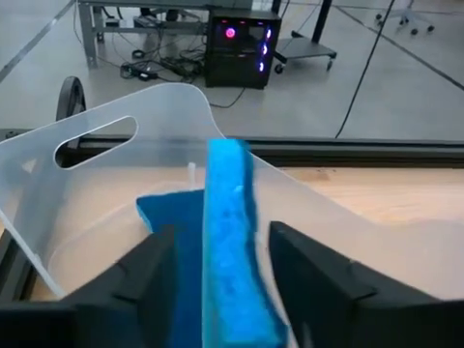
* **the sponge @ (230,237) from gripper fingertips:** 0.8 cm
